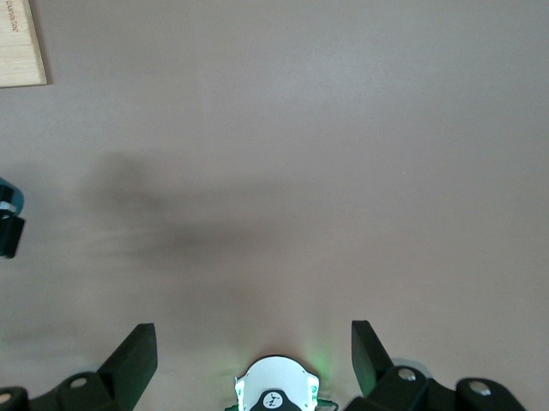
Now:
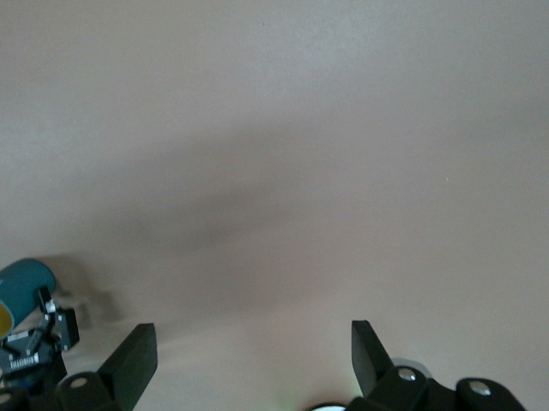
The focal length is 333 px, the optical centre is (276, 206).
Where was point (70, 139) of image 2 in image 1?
[124, 79]
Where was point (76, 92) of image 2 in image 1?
[139, 44]
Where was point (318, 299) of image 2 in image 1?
[289, 252]
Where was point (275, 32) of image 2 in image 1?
[296, 32]
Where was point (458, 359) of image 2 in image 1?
[395, 331]
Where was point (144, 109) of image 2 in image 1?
[187, 67]
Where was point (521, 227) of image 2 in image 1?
[458, 222]
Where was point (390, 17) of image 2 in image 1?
[381, 39]
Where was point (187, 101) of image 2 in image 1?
[221, 68]
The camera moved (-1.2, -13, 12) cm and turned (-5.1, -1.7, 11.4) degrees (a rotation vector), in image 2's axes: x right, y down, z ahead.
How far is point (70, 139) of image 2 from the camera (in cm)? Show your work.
In image 1: (124, 79)
Lens distortion: small
With the camera's turn undone = (124, 79) rotated by (5.1, 1.7, -11.4) degrees = (105, 79)
Parallax in y = 79 − 139 = -60 px
Pixels from centre = 79 − 206 = -127 px
Depth = (focal length × move down − pixels from centre × move ahead) / parallax = (333 × (-13) − (-127) × 12) / (-60) = (-4329 − (-1524)) / (-60) = -2805 / (-60) = 46.8 cm
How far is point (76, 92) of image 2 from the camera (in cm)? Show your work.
In image 1: (139, 44)
Lens distortion: small
With the camera's turn undone = (139, 44) rotated by (5.1, 1.7, -11.4) degrees = (111, 39)
Parallax in y = 39 − 92 = -53 px
Pixels from centre = 39 − 206 = -167 px
Depth = (focal length × move down − pixels from centre × move ahead) / parallax = (333 × (-13) − (-167) × 12) / (-53) = (-4329 − (-2004)) / (-53) = -2325 / (-53) = 43.9 cm
